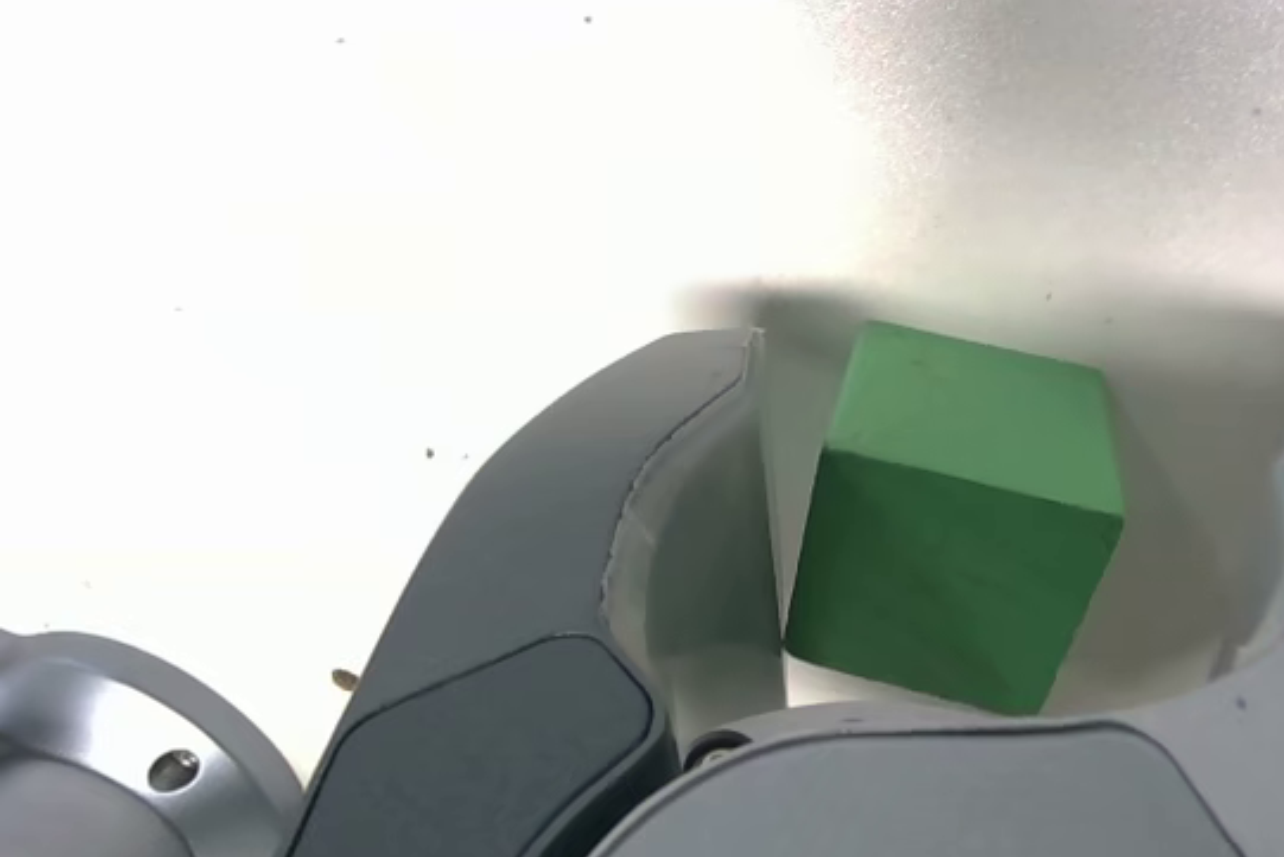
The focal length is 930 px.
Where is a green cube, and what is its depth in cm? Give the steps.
Position in the image: (967, 494)
Edge pixels: (814, 481), (1109, 555)
Size in pixels = √((1109 − 814)² + (555 − 481)²) = 304 px
Real size ≈ 3.9 cm
Depth = focal length × real size / size in pixels = 930 × 3.9 / 304 = 11.9 cm
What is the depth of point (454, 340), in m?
0.176
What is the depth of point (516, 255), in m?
0.164
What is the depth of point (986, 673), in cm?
13.1
